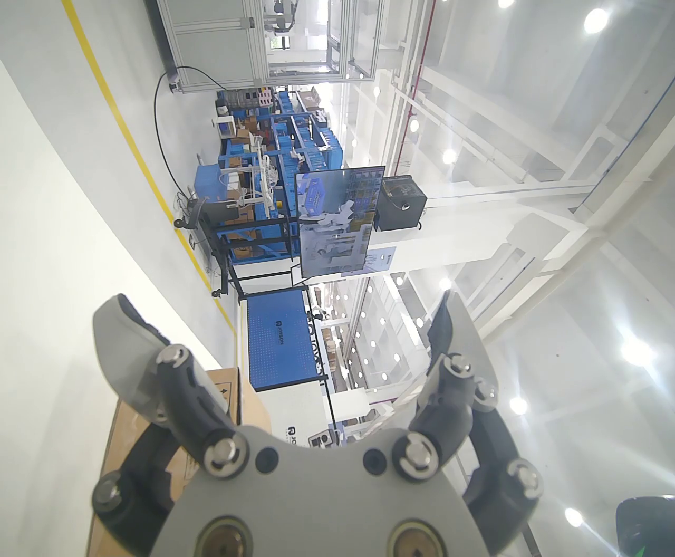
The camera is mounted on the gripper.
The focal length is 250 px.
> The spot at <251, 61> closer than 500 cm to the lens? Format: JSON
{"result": true}
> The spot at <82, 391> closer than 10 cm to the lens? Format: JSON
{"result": false}
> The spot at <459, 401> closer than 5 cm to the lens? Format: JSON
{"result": false}
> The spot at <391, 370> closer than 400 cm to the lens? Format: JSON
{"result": false}
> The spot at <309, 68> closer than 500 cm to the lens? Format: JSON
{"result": true}
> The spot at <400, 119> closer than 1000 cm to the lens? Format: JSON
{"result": true}
